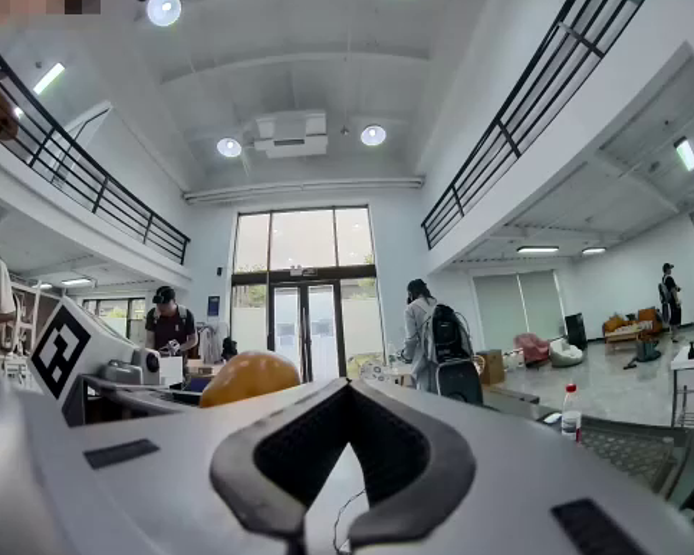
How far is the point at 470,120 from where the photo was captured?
280.0 centimetres

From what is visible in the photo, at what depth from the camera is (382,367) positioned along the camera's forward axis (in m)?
2.68

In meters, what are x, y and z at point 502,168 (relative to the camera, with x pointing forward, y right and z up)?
(2.384, 2.118, 1.474)

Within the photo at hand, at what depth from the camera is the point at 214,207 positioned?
199.32 inches

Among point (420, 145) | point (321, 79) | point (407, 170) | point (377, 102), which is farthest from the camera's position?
point (407, 170)

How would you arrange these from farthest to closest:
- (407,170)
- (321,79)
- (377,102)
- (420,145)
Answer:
(407,170) > (420,145) > (377,102) > (321,79)

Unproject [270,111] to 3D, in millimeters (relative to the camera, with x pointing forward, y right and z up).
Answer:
(3787, -1638, 3504)

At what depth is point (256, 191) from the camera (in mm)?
4874

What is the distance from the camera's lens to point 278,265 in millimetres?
4965

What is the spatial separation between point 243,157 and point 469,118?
4646 mm

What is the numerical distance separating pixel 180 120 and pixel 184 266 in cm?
341.3

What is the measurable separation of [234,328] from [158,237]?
104.29 inches

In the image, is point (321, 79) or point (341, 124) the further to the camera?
point (341, 124)

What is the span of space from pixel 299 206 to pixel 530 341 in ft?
22.10

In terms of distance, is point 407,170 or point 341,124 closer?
point 341,124

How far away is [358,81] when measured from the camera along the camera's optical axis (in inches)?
130.53

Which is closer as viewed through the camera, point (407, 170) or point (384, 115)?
point (384, 115)

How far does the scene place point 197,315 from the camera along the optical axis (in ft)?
14.14

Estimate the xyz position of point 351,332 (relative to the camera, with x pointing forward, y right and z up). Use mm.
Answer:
(4699, 92, -1218)

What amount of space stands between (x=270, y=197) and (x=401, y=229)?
339.1 centimetres

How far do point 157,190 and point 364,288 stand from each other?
17.366 feet

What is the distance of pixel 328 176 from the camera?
501.7 centimetres

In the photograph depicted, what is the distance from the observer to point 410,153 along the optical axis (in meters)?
4.84
